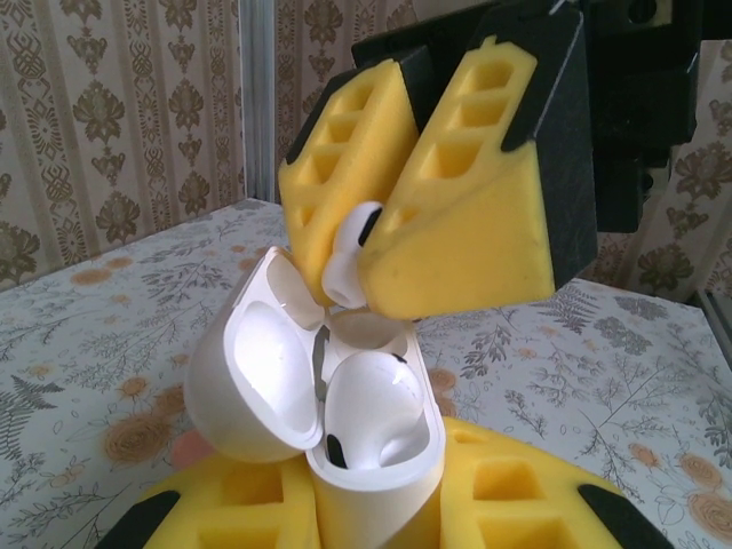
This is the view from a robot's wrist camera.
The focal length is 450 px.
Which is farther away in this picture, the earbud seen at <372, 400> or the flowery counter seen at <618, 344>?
the flowery counter

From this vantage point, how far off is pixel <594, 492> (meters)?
approx. 0.059m

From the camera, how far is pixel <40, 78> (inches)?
approx. 18.8in

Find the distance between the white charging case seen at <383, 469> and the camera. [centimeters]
approx. 6.1cm

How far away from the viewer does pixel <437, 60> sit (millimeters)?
approx. 129mm

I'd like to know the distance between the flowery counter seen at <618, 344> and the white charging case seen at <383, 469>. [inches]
approx. 19.3in

